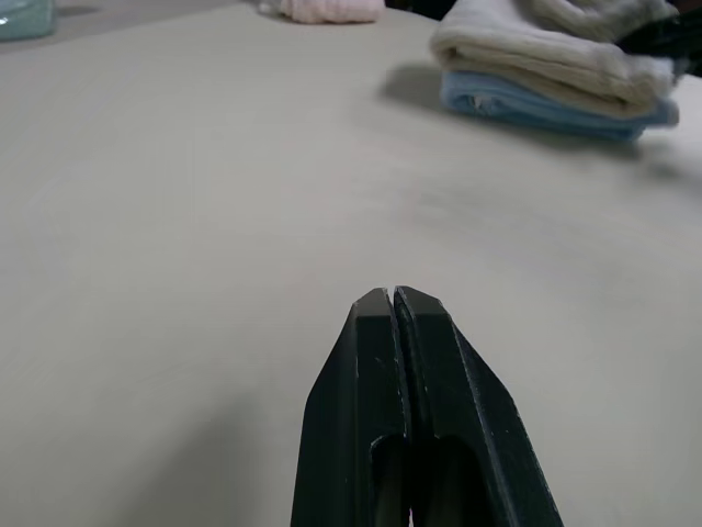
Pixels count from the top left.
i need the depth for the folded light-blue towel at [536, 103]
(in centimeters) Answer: Roughly 32.9 centimeters.
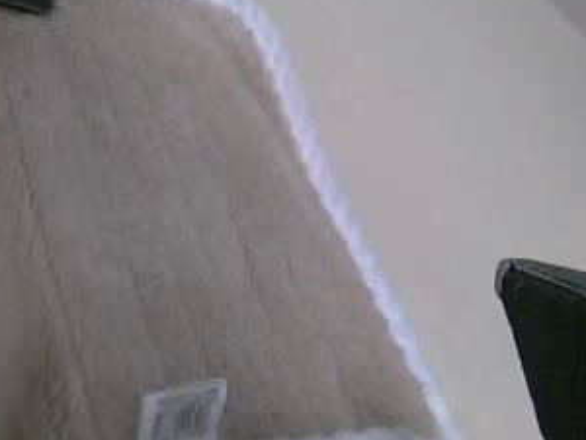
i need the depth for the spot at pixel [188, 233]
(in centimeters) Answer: Roughly 21.1 centimeters.
